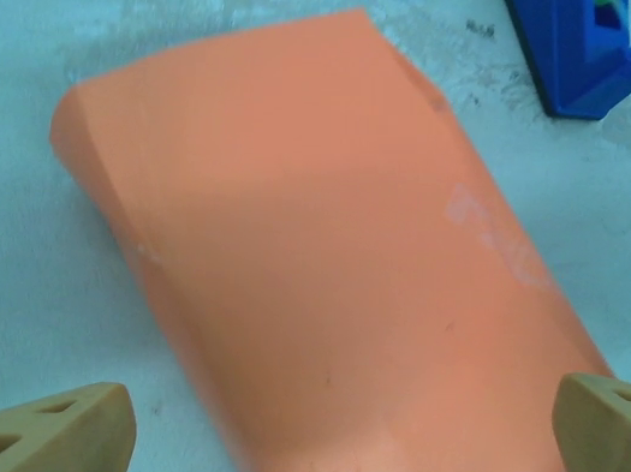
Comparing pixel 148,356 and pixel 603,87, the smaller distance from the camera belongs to pixel 148,356.
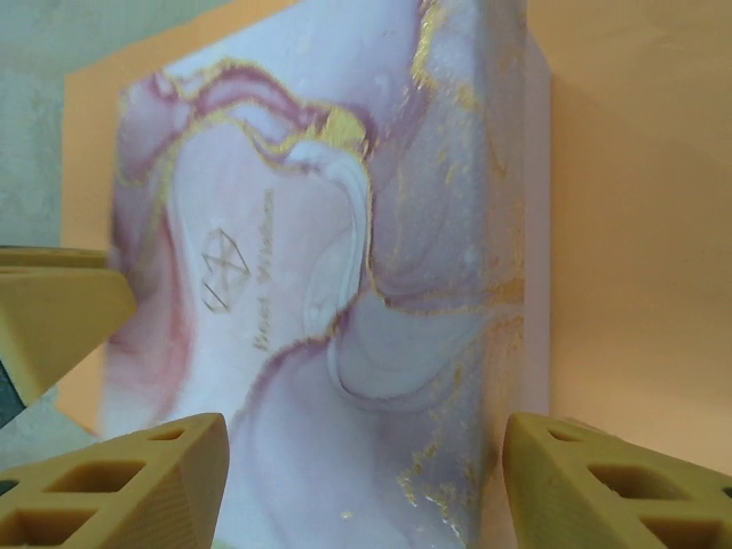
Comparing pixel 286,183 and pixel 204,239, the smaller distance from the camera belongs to pixel 286,183.
